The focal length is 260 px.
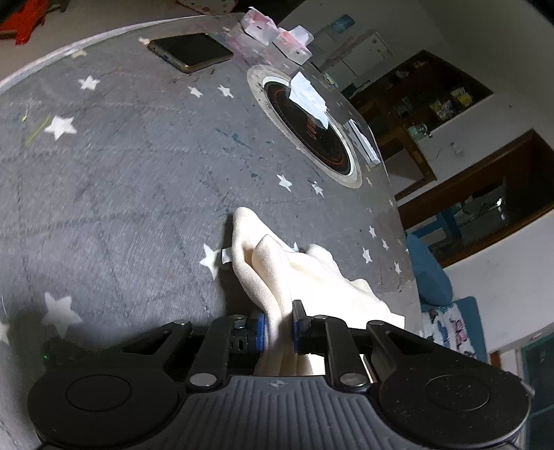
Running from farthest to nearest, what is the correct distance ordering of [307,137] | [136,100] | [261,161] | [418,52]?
[418,52] > [307,137] > [261,161] > [136,100]

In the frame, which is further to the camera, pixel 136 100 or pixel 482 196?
pixel 482 196

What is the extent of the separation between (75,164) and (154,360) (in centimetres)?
14.7

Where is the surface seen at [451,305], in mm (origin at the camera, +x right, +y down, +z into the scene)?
(1175, 420, 1433)

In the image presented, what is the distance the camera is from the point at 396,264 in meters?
0.451

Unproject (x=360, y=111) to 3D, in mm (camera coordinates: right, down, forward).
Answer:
(895, -1441, 2443)

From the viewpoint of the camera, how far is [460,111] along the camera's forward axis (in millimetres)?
2219

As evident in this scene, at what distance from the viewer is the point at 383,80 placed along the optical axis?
3.774 m

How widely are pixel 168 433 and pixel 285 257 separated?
0.143m

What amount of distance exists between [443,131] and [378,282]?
9.867 ft

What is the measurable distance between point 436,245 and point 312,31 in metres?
4.073

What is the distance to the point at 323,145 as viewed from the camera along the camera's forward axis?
458 millimetres

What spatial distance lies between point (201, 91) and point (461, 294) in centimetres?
207.7

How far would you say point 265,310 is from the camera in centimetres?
15.2

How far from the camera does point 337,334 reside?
9.2 cm

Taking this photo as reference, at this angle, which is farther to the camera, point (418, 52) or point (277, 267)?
point (418, 52)

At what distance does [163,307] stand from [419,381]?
0.136 meters

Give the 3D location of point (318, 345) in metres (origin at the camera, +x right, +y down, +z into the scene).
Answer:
(0.018, 0.046, 0.108)

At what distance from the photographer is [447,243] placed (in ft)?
10.107

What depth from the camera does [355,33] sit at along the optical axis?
3.227 m

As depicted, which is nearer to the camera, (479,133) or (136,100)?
(136,100)

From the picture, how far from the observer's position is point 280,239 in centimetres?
24.2

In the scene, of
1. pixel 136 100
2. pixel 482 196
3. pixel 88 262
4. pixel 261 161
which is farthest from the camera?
pixel 482 196
